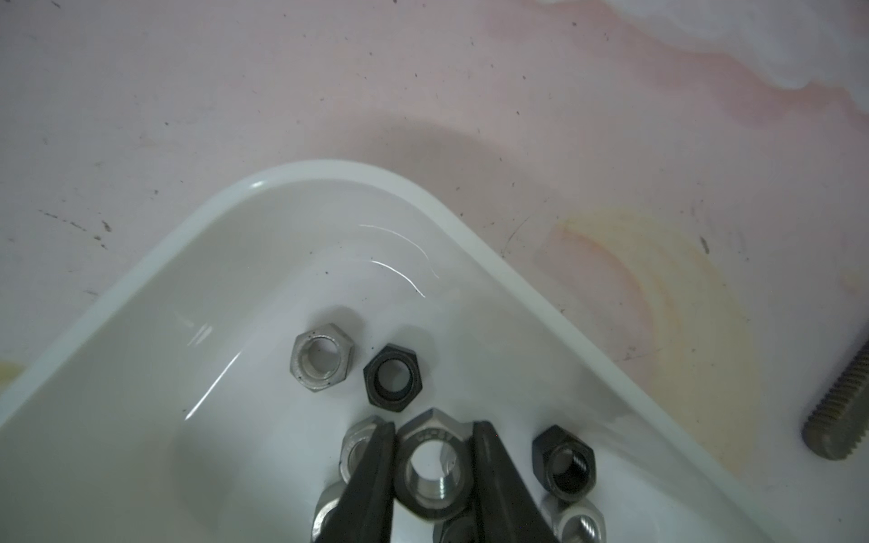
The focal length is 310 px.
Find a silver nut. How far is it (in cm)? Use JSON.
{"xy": [318, 379], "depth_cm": 13.0}
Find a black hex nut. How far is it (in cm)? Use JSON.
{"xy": [562, 457], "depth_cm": 13.5}
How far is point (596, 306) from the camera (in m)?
0.155
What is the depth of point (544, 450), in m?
0.133
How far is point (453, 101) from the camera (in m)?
0.164
